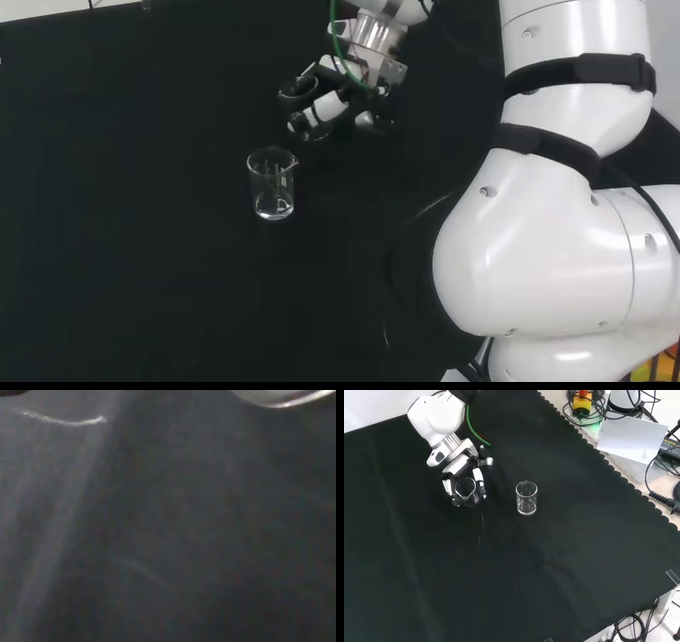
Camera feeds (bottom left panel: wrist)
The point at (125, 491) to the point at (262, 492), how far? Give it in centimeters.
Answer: 4.2 cm.
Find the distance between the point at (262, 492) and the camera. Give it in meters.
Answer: 0.127 m.
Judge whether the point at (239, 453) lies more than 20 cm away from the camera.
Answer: Nope.
